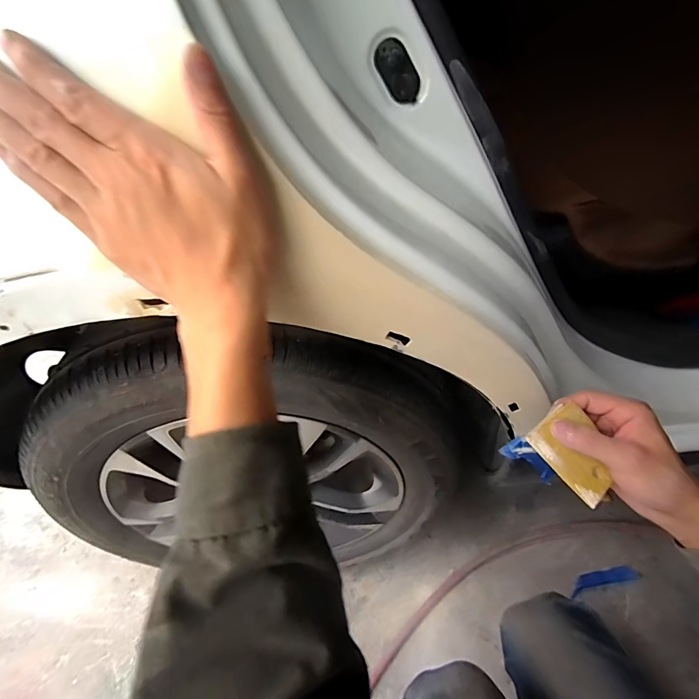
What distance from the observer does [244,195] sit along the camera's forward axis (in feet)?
0.673

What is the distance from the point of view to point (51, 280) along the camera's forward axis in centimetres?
25.7

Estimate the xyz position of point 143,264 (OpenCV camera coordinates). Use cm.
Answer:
(-11.4, -4.7, 21.6)

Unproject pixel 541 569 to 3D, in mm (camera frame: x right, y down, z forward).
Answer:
(366, 418, 743)

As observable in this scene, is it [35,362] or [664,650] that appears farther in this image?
[35,362]

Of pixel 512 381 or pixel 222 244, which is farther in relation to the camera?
pixel 512 381

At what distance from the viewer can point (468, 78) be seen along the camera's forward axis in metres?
0.328

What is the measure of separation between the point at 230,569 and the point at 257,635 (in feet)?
0.108

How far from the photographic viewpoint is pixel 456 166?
0.375 meters

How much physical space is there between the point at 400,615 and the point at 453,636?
98 mm

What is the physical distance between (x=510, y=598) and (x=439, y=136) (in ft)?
2.545

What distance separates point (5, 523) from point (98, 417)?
2.906 feet

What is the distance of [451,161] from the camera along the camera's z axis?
373mm

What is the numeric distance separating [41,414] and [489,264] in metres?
0.491

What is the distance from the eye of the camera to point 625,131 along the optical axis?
0.781m

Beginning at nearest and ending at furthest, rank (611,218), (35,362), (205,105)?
(205,105) < (611,218) < (35,362)

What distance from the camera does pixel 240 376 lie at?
8.11 inches

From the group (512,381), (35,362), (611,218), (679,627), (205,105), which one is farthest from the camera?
(35,362)

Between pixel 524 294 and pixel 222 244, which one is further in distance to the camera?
pixel 524 294

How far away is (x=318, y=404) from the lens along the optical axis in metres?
0.418

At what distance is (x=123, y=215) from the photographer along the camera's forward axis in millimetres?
204

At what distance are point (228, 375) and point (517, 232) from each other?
34.9 centimetres

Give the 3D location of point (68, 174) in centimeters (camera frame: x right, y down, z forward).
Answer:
(-14.7, -9.1, 20.4)
